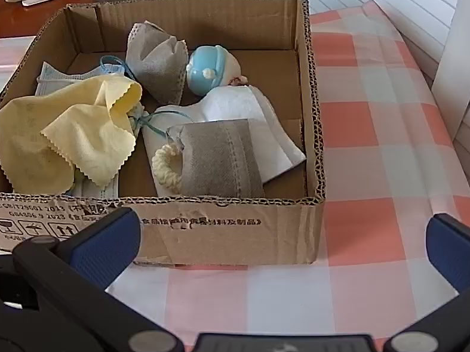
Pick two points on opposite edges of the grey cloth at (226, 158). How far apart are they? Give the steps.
Actual span ≈ 5.2 cm
Edge pixels: (183, 160), (255, 158)
Span in the image = √((255 − 183)² + (160 − 158)²) = 72 px
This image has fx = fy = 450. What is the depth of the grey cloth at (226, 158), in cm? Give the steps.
Distance = focal length × actual span ÷ span in the image = 450 × 5.2 ÷ 72 = 32.5 cm
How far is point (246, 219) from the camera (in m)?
0.247
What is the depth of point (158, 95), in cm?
38.1
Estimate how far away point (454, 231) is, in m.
0.124
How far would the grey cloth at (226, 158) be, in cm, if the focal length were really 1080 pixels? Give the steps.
Distance = focal length × actual span ÷ span in the image = 1080 × 5.2 ÷ 72 = 78.0 cm
